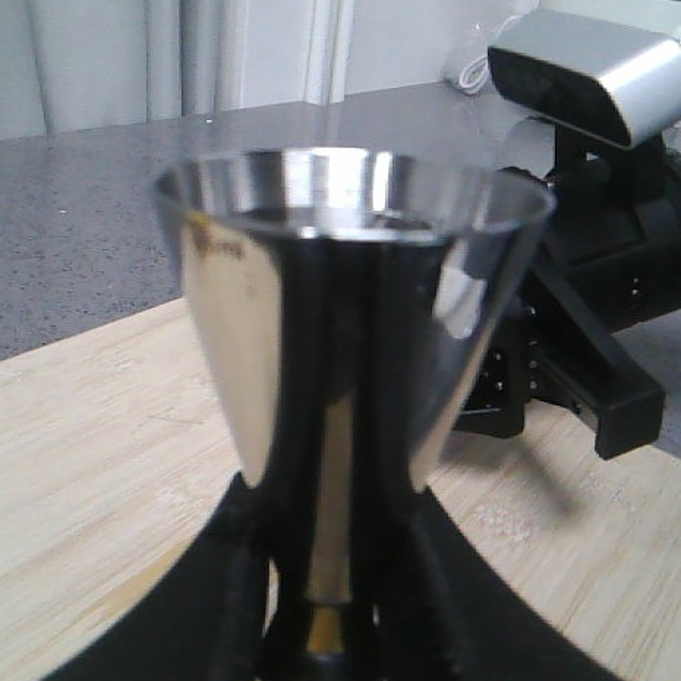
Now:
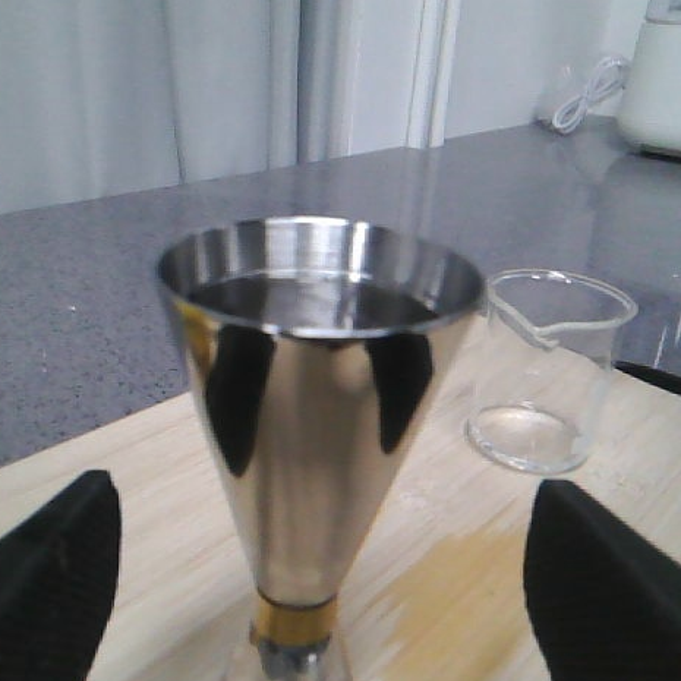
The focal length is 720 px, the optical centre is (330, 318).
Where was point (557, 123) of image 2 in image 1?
[463, 83]
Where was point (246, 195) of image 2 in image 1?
[116, 150]
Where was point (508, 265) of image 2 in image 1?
hidden
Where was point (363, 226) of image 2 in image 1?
moved
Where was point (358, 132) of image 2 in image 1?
[250, 86]
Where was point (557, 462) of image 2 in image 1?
hidden
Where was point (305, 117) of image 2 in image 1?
[190, 68]
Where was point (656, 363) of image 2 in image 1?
hidden
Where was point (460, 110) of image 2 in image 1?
[363, 66]
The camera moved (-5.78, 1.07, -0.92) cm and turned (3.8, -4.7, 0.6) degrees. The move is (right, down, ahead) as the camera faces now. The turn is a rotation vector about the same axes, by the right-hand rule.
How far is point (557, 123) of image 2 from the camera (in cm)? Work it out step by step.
Match in image 1: (463, 83)
Lens distortion: small
Without the rotation = (463, 83) rotated by (-3.8, 4.7, -0.6) degrees = (520, 129)
Disparity in x = 520 - 557 = -37 px
Pixels from centre = 520 - 330 = 190 px
Depth = (focal length * move right - pixels from centre * move ahead) / disparity = (720 * (-5.78) - 190 * (-0.92)) / (-37) = (-4161.6 - (-174.8)) / (-37) = -3986.8 / (-37) = 107.8 cm
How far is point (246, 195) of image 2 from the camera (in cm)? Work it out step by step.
Match in image 1: (116, 150)
Lens distortion: small
Without the rotation = (116, 150) rotated by (-3.8, 4.7, -0.6) degrees = (180, 204)
Disparity in x = 180 - 246 = -66 px
Pixels from centre = 180 - 330 = -150 px
Depth = (focal length * move right - pixels from centre * move ahead) / disparity = (720 * (-5.78) - (-150) * (-0.92)) / (-66) = (-4161.6 - 138) / (-66) = -4299.6 / (-66) = 65.1 cm
